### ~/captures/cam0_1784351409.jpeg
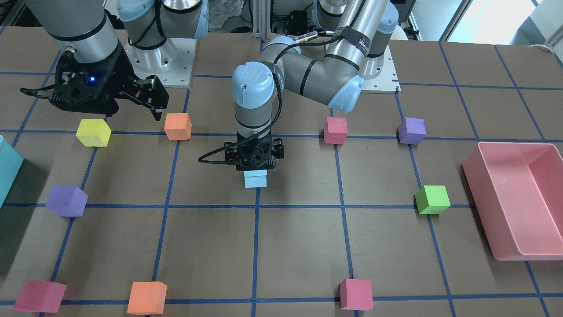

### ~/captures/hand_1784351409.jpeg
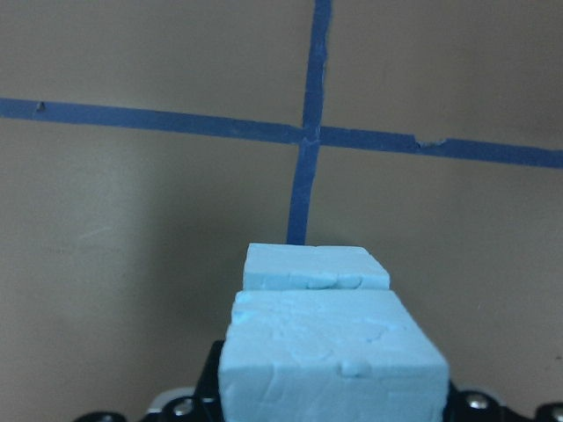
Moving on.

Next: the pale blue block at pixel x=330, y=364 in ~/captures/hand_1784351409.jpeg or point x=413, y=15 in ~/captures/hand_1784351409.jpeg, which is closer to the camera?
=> The pale blue block at pixel x=330, y=364 in ~/captures/hand_1784351409.jpeg, I think.
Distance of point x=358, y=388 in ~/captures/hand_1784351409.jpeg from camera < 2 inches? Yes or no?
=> no
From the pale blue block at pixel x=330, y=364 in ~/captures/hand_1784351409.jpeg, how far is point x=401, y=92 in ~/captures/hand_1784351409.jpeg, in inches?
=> Around 5.9 inches, point to point.
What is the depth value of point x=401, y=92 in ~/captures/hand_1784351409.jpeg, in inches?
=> The depth is 8.2 inches.
